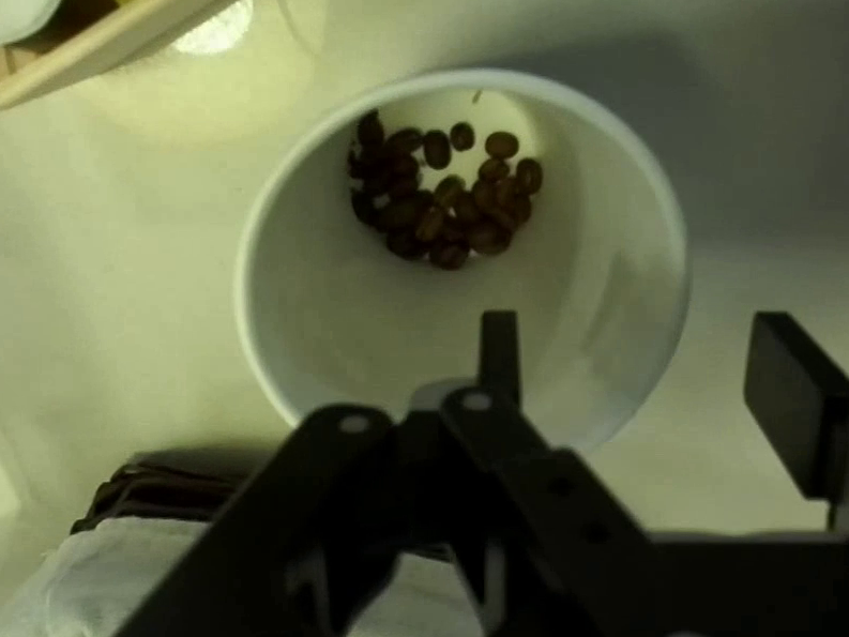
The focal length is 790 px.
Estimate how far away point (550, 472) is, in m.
0.099
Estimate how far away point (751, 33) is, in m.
0.250
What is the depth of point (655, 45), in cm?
24.9
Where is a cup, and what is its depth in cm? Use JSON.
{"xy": [301, 311], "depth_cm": 18.2}
